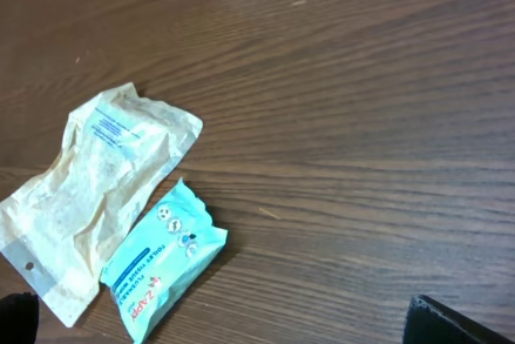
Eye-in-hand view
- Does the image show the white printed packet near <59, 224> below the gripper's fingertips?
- No.
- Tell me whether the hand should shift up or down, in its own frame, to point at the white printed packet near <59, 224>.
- Shift down.
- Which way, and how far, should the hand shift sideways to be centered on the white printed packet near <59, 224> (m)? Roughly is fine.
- From here, 0.16m left.
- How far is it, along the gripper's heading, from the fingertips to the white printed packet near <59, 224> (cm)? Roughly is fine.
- Roughly 25cm ahead of the tips.
